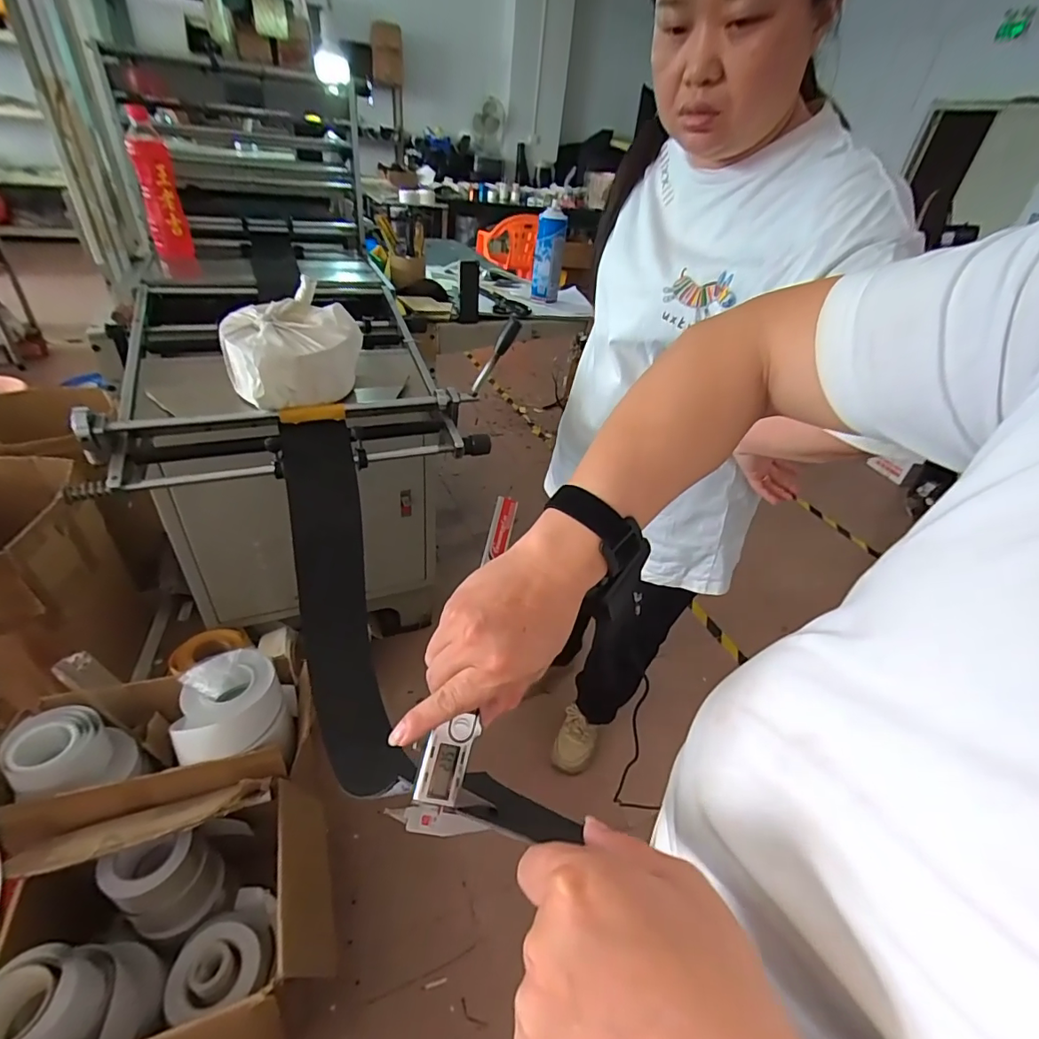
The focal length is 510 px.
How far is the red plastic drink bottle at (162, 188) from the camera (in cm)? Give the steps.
Edges: (134, 102), (183, 275)
Actual size ~ 33.0 cm
Size in the image = sqrt((183 - 134)**2 + (275 - 102)**2) = 180 px
Distance = focal length * actual size / size in the image = 510 * 33.0 / 180 = 93.5 cm
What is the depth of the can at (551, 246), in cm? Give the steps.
Edges: (555, 201), (541, 301)
Actual size ~ 22.3 cm
Size in the image = sqrt((555 - 541)**2 + (301 - 201)**2) = 101 px
Distance = focal length * actual size / size in the image = 510 * 22.3 / 101 = 112.6 cm
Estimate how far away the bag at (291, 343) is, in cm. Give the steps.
Edges: (219, 342), (363, 342)
Actual size ~ 18.7 cm
Size in the image = 363 - 219 = 144 px
Distance = focal length * actual size / size in the image = 510 * 18.7 / 144 = 66.2 cm
